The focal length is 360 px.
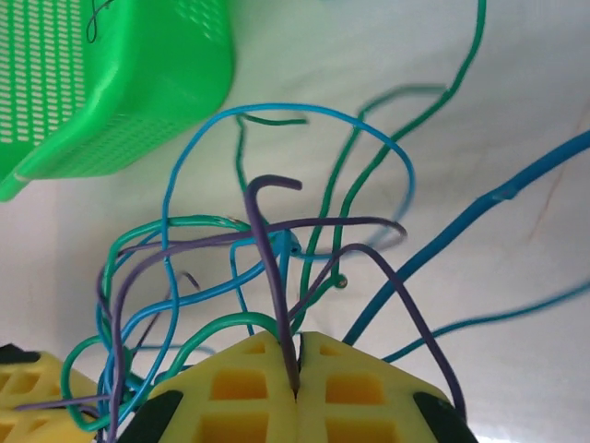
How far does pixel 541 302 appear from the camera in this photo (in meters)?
0.143

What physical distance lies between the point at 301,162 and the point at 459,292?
0.366 ft

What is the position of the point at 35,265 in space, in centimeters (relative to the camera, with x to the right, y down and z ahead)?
(-34.7, 5.9, 48.2)

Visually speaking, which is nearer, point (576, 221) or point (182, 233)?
point (576, 221)

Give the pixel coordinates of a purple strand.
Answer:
(272,277)

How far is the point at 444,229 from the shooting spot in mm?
162

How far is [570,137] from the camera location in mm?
140

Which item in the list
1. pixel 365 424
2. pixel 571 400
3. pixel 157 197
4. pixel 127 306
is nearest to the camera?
pixel 365 424

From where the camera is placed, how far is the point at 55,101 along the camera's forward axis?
352 millimetres

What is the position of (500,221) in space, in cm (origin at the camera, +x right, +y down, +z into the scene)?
(8.8, 0.0, 15.3)

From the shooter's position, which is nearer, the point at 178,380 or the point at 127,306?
the point at 178,380

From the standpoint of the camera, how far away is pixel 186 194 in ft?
0.937

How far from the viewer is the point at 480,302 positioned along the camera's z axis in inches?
6.15

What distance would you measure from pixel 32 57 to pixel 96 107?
0.833 ft

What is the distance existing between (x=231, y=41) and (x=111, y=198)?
0.204 m

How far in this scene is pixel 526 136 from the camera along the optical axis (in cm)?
14.8

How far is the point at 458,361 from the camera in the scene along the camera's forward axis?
6.33 inches
